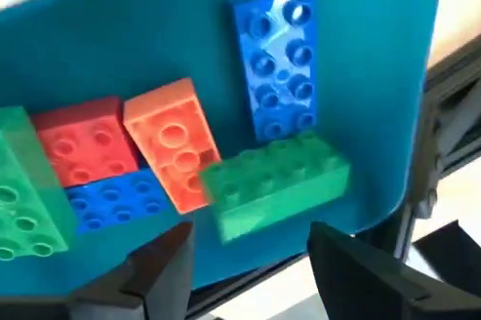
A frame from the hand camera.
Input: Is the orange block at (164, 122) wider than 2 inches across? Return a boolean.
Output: False
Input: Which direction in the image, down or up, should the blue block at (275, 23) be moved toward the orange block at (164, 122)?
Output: down
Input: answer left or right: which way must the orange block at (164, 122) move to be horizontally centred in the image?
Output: right
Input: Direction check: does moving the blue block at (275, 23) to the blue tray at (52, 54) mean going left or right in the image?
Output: left
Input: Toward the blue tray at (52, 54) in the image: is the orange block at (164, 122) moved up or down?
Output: up
